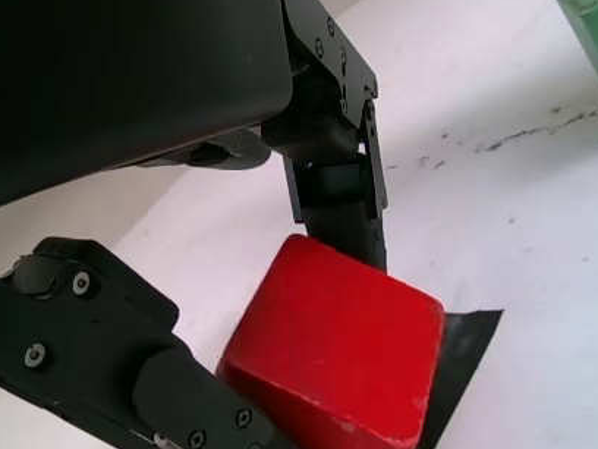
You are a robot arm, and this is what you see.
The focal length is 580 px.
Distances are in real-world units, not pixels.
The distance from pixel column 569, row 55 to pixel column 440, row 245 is 12.6 centimetres.
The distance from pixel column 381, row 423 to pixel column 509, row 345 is 5.8 centimetres.
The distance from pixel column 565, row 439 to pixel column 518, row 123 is 15.5 centimetres.
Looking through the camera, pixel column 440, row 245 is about 21.7 centimetres away.
